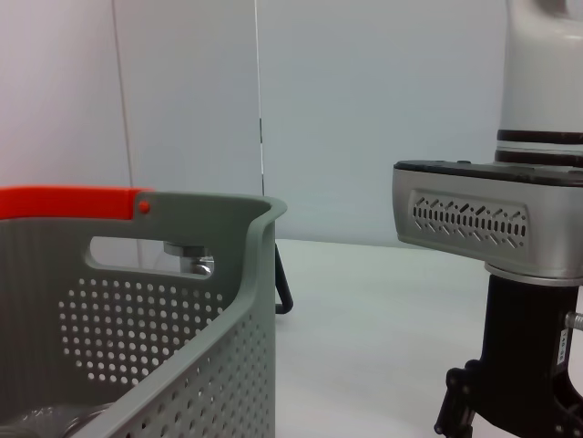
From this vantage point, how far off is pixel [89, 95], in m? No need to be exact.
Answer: Approx. 0.55 metres
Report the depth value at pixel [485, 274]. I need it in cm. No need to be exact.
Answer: Approx. 76 centimetres
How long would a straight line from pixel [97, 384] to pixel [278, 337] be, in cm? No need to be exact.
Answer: Approx. 20 centimetres
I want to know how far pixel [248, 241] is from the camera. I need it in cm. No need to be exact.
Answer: Approx. 29 centimetres
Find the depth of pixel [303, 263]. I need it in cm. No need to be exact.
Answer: Approx. 83 centimetres
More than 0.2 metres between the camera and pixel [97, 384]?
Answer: Yes
